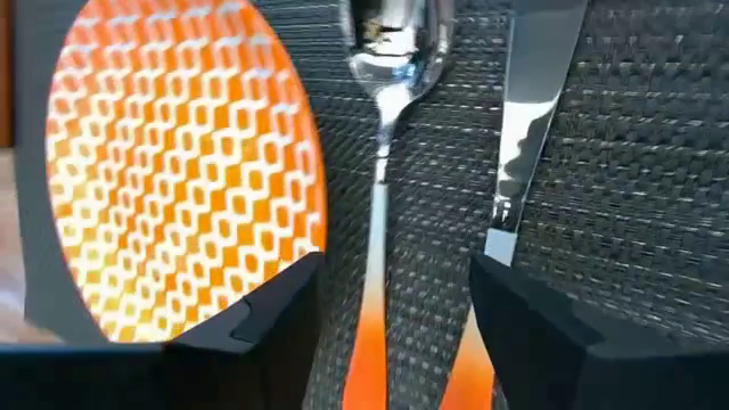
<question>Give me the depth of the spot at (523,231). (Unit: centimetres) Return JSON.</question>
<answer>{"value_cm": 12.1}</answer>
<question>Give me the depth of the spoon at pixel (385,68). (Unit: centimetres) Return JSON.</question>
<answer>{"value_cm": 12.4}</answer>
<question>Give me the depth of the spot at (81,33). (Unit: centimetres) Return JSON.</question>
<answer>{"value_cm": 19.8}</answer>
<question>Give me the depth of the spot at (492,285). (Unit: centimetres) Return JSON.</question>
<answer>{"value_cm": 8.8}</answer>
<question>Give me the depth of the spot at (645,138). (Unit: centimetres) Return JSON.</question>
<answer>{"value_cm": 10.2}</answer>
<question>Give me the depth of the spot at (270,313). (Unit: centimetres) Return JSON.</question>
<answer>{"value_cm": 6.7}</answer>
